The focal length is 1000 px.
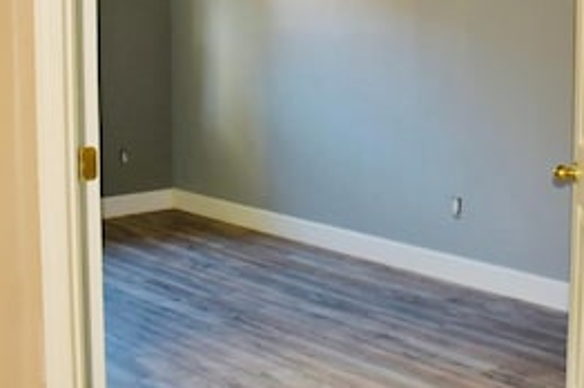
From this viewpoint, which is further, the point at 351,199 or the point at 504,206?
the point at 351,199

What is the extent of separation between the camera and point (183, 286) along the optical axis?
545 cm

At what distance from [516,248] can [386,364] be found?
1.20 m

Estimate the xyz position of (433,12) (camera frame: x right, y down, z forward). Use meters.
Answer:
(0.76, -0.98, 5.31)

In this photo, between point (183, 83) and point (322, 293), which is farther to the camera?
point (183, 83)

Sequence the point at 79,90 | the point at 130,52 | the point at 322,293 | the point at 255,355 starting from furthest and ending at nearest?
the point at 130,52, the point at 322,293, the point at 255,355, the point at 79,90

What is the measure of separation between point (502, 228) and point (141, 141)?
3.11 m

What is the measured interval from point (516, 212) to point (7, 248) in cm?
306

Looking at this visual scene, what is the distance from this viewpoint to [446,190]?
5.39 meters

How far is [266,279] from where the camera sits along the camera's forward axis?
555 cm

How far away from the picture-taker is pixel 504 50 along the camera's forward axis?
497 centimetres

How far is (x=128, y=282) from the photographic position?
5528 millimetres

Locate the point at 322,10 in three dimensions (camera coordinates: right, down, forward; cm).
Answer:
(18, -112, 602)

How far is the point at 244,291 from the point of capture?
536 centimetres

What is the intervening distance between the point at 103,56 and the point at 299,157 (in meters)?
1.70

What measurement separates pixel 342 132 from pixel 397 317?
60.7 inches

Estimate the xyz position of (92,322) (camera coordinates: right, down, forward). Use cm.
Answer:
(-52, 33, 270)

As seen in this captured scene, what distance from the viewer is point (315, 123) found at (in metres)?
6.20

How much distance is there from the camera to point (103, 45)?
23.1ft

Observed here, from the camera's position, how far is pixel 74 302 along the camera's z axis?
2625mm

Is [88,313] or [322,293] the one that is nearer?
[88,313]

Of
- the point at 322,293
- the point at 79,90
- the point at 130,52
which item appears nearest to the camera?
the point at 79,90

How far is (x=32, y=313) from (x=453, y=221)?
315 centimetres
